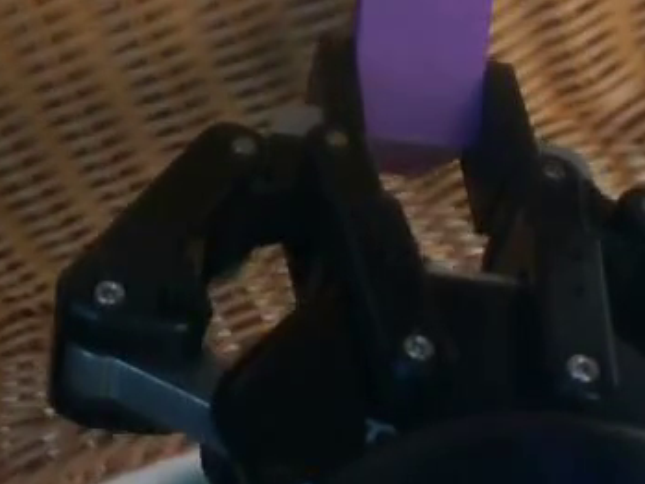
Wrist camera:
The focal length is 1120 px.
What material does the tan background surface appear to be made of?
It appears to be made of woven wicker.
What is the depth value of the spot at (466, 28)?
I'd estimate 220 mm.
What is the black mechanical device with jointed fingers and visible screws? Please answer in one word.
Gripper
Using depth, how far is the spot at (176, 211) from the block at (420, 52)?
My estimate is 68 mm.
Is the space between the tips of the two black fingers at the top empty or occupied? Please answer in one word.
Occupied
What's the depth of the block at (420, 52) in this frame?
I'd estimate 219 mm.
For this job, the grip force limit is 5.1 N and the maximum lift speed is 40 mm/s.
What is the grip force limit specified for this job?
The grip force limit is 5.1 N.
